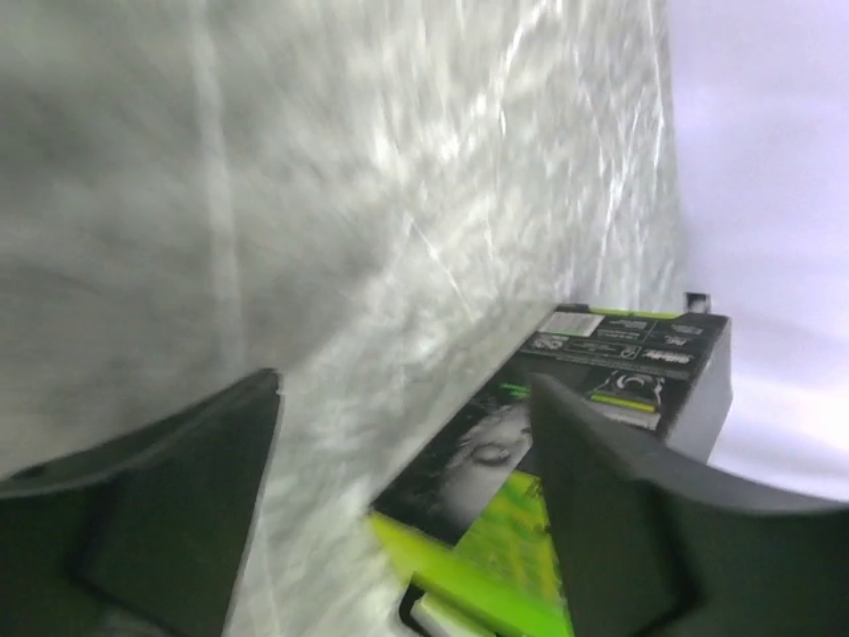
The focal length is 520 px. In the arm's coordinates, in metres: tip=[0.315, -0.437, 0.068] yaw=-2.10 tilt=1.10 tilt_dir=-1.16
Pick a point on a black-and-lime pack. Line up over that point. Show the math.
Black-and-lime pack: pixel (460, 520)
Spot straight below the gripper: (292, 362)
Gap right in the picture: about 0.050 m
Gap up in the picture: about -0.064 m
Picture right, in the arm's axes = (cos(yaw), sin(yaw)) = (cos(-2.10), sin(-2.10)) = (-0.505, -0.863)
Picture up, in the arm's axes = (-sin(yaw), cos(yaw)) = (0.863, -0.505)
Move = gap right * picture right + gap up * picture up = 0.050 * (-0.505, -0.863) + (-0.064) * (0.863, -0.505) = (-0.080, -0.011) m
Goal = tip + move = (0.315, -0.437) + (-0.080, -0.011) = (0.235, -0.448) m
Distance to move = sqrt((-0.080)^2 + (-0.011)^2) = 0.081 m
Lined up before the move (within 0.02 m)? 0.081 >= 0.02, so no
